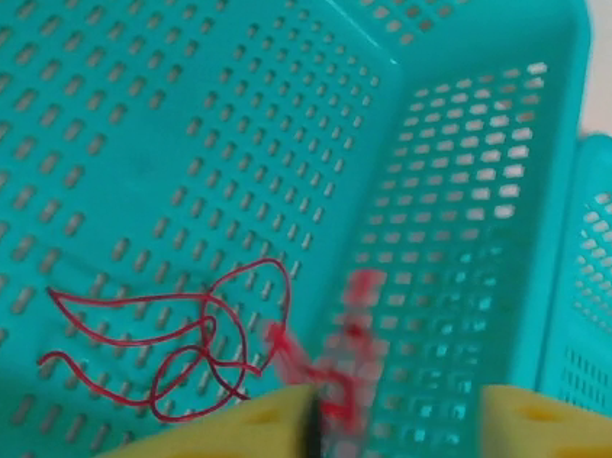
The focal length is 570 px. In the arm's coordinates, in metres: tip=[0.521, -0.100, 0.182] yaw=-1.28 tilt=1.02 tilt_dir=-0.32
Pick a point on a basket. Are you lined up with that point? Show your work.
Basket: pixel (205, 64)
Spot straight below the gripper: (107, 406)
Error right in the image ≈ 0.018 m
Error up in the image ≈ 0.141 m
Image right, in the arm's axes = (cos(yaw), sin(yaw)) = (cos(-1.28), sin(-1.28)) = (0.287, -0.958)
Image up, in the arm's axes = (-sin(yaw), cos(yaw)) = (0.958, 0.287)
Move = error right * image right + error up * image up = 0.018 * (0.287, -0.958) + 0.141 * (0.958, 0.287) = (0.140, 0.023) m
Target = tip + move = (0.521, -0.100) + (0.140, 0.023) = (0.661, -0.077) m
Distance to move = sqrt(0.140^2 + 0.023^2) = 0.142 m
Lined up (within 0.02 m)? 0.142 >= 0.02, so no
